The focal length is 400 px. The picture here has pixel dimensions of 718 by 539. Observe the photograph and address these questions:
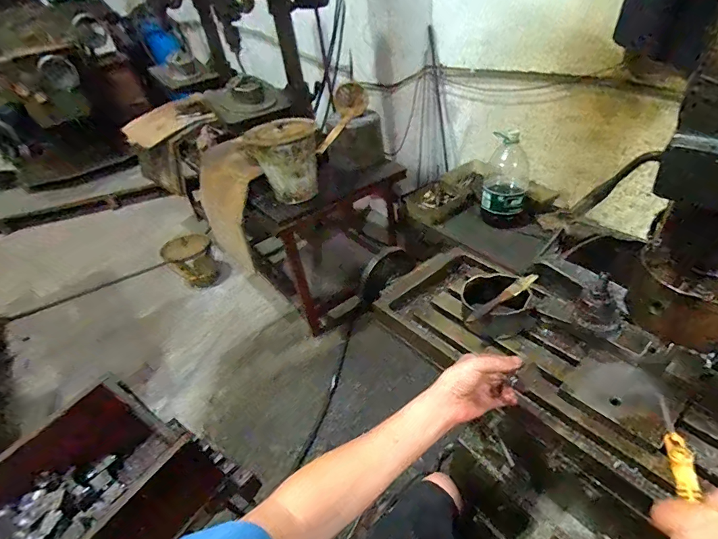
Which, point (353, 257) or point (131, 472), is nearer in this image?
point (131, 472)

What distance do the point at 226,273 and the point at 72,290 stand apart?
2.751ft

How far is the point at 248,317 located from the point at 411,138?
4.353 ft

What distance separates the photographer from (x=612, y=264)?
0.706 meters

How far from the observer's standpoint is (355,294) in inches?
76.66

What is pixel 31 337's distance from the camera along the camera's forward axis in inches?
86.53

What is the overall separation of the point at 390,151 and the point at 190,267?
1.317 metres

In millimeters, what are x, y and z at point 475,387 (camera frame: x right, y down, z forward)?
(139, 140, 458)

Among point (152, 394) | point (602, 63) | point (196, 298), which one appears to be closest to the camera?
point (602, 63)

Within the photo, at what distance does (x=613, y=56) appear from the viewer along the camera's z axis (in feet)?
4.630

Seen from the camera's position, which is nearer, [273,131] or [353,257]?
[273,131]

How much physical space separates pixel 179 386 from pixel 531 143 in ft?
6.220

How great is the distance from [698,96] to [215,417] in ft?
6.009

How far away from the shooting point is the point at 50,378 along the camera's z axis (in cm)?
208.8

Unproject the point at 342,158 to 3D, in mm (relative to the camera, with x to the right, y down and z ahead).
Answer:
(-61, -446, 1645)

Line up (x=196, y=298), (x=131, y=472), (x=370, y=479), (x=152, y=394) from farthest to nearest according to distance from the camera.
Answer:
(x=196, y=298), (x=152, y=394), (x=131, y=472), (x=370, y=479)

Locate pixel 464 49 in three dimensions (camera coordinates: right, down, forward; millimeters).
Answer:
(513, -1056, 1940)

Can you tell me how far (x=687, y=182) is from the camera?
0.382m

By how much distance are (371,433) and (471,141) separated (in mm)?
2041

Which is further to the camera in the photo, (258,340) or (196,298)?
(196,298)

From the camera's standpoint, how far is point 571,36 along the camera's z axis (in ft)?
5.084

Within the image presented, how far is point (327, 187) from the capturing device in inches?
66.76

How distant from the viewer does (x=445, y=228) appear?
179.2 centimetres
